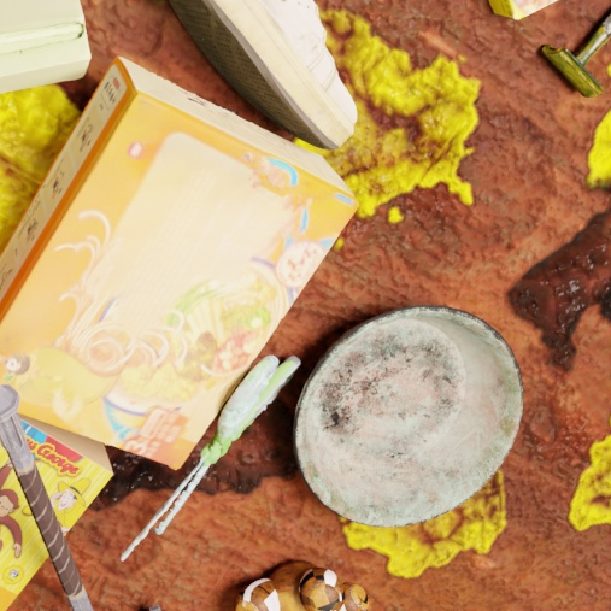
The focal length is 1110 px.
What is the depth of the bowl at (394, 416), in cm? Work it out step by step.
Opposite edges: (295, 414), (522, 414)
Physical size parallel to the image plane: about 14.9 cm
Size in the image = 522 - 295 = 227 px
Distance = focal length * physical size / size in the image = 1110 * 14.9 / 227 = 72.9 cm
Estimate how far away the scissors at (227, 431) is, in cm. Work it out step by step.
Opposite edges: (278, 358), (123, 561)
Physical size parallel to the image plane: about 15.4 cm
Size in the image = sqrt((278 - 123)^2 + (561 - 358)^2) = 255 px
Distance = focal length * physical size / size in the image = 1110 * 15.4 / 255 = 67.0 cm
